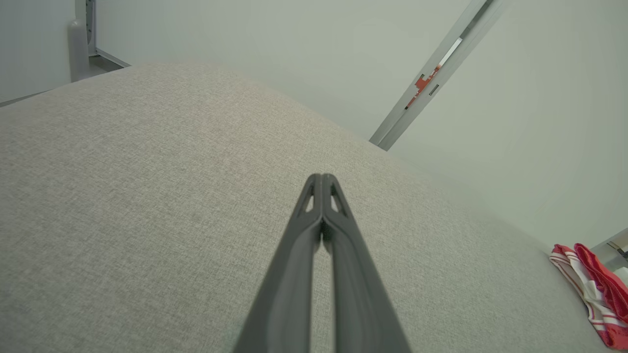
Report the depth difference of the surface at 456,325 with respect to the surface at 359,275.
17.3 centimetres
In this image, is the surface at 82,207 over 30 centimetres away from the camera?
No
nearer the camera? the surface at 517,207 or the surface at 428,19
The surface at 428,19
60 centimetres: is the surface at 507,213 farther than that from the camera?
Yes
Depth of the surface at 482,231 from the viewer?
40.7 centimetres
Report the point-to-point distance between the surface at 359,275 and the surface at 428,19.
73.7 centimetres
The surface at 517,207 from the surface at 456,325, distance?
88.0 centimetres
